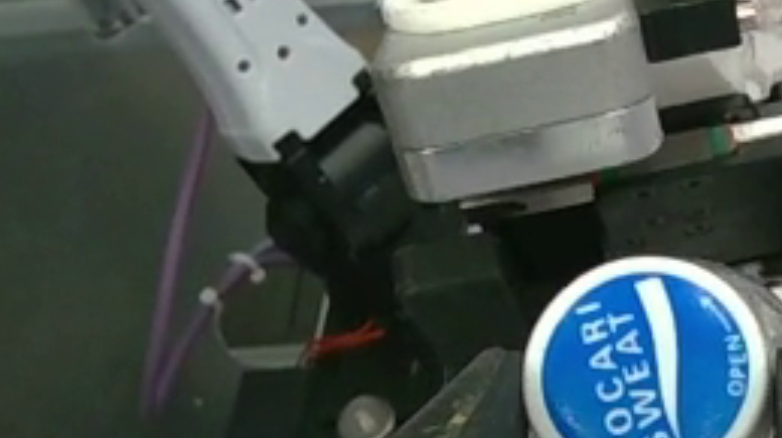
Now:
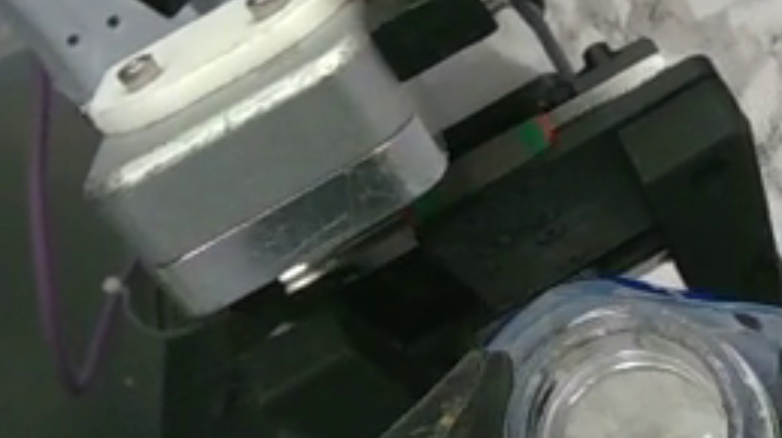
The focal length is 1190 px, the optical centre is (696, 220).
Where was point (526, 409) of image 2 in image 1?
moved
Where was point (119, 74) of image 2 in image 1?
moved
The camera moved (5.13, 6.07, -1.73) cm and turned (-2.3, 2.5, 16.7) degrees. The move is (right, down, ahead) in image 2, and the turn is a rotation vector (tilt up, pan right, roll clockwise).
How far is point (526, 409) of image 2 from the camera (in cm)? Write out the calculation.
Match in image 1: it moved, so can't triangulate
Depth ≈ 15.0 cm
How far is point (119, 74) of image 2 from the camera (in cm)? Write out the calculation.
Match in image 1: it moved, so can't triangulate
Depth ≈ 15.7 cm
